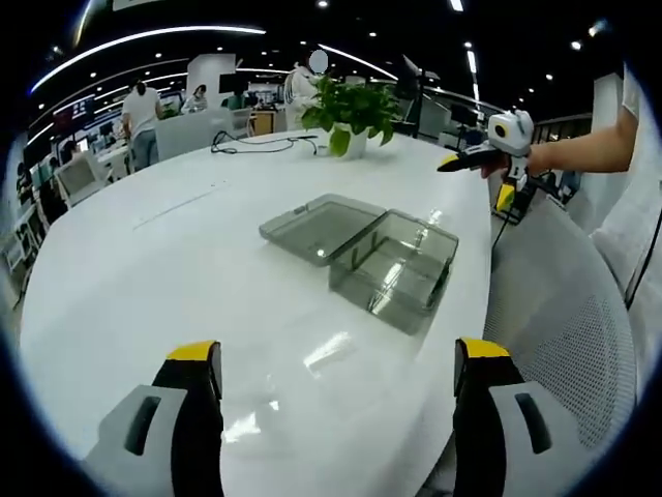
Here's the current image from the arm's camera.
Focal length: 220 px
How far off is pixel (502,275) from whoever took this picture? Estimated at 29.0 cm.
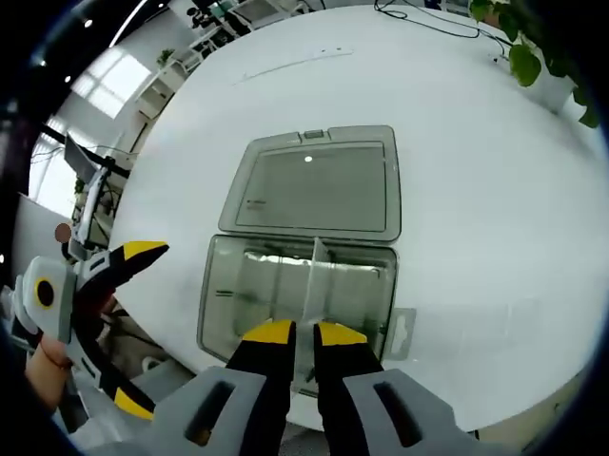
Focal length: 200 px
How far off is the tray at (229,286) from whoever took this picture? Estimated at 19.8 cm.
